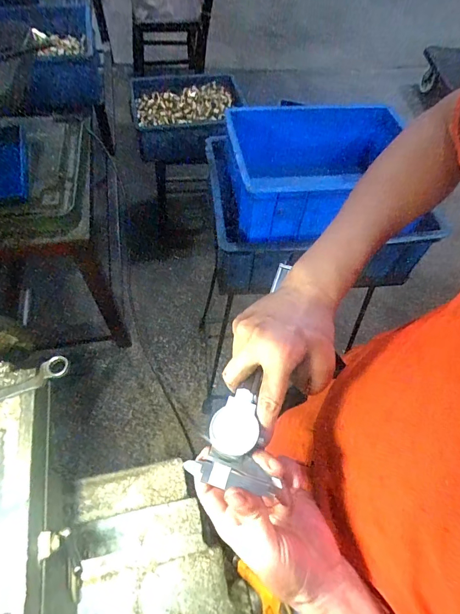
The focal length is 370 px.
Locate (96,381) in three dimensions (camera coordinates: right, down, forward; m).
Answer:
(-0.478, 0.269, 1.331)

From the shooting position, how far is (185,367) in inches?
54.13

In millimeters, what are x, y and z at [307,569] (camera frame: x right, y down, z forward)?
(57, 193, 273)

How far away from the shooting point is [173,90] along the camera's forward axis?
137.2 centimetres

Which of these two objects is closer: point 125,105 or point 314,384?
point 314,384

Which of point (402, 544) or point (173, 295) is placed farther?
point (173, 295)

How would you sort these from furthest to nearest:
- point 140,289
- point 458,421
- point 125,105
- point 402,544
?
point 140,289, point 125,105, point 402,544, point 458,421

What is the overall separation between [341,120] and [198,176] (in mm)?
817

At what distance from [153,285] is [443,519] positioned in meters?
1.374

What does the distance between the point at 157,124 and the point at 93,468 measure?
3.919 ft

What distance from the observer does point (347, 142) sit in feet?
2.541

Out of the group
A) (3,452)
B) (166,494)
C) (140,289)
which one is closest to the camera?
(3,452)

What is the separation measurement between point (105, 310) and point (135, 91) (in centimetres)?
78.6

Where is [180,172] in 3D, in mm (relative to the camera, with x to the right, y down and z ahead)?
(-194, -524, 1448)

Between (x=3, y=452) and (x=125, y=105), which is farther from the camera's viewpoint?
(x=125, y=105)

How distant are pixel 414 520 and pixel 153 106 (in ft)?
4.758

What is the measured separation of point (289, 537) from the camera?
28.3cm

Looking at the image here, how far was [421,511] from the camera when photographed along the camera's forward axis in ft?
0.790

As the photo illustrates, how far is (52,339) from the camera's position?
1318 mm

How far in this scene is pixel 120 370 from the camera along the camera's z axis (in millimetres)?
1360

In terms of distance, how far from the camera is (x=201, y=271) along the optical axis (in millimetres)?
1605

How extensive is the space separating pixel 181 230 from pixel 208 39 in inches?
45.33

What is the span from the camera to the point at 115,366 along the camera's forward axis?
136.3cm
